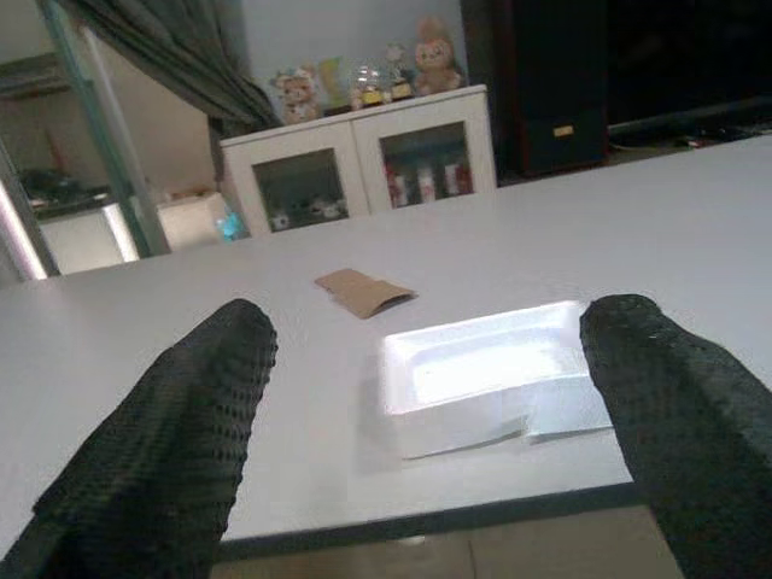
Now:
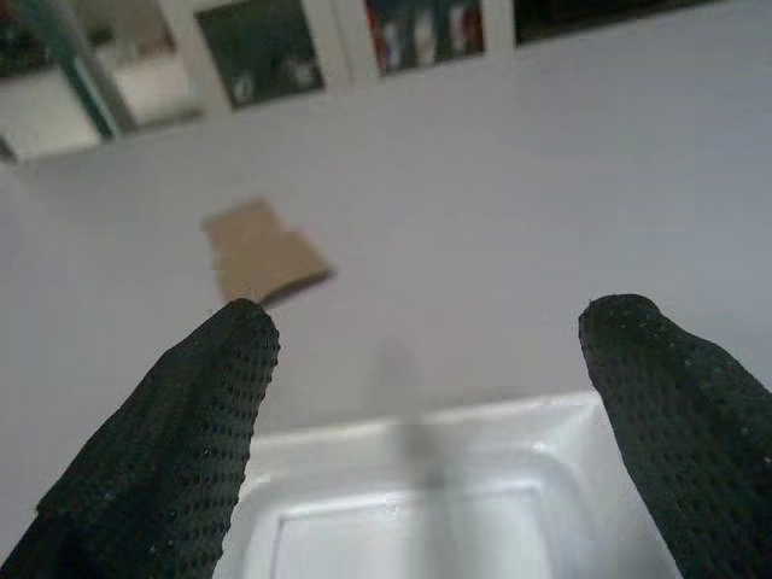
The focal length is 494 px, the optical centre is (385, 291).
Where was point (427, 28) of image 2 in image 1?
[429, 179]
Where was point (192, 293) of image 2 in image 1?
[325, 311]
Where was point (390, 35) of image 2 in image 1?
[400, 184]
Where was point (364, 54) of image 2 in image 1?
[381, 196]
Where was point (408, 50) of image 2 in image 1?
[414, 193]
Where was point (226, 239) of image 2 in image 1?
[335, 287]
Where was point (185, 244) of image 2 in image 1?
[304, 292]
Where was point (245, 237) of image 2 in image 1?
[349, 285]
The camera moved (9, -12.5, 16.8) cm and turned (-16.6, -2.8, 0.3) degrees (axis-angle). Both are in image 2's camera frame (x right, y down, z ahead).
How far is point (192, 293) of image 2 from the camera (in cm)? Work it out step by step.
In image 1: (325, 311)
Lens distortion: small
With the camera's turn undone = (325, 311) rotated by (16.6, 2.8, -0.3) degrees = (348, 166)
Shift in x = 348 - 192 = 156 px
Pixels from centre = 348 - 385 = -37 px
Depth = (focal length * move right - pixels from centre * move ahead) / shift = (494 * 9 - (-37) * 16.8) / 156 = (4446 - (-621.6)) / 156 = 5067.6 / 156 = 32.5 cm
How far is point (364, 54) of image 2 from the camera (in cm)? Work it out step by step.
In image 1: (381, 196)
Lens distortion: small
With the camera's turn undone = (381, 196) rotated by (16.6, 2.8, -0.3) degrees = (405, 34)
Shift in x = 405 - 364 = 41 px
Pixels from centre = 405 - 385 = 20 px
Depth = (focal length * move right - pixels from centre * move ahead) / shift = (494 * 9 - 20 * 16.8) / 41 = (4446 - 336) / 41 = 4110 / 41 = 100.2 cm
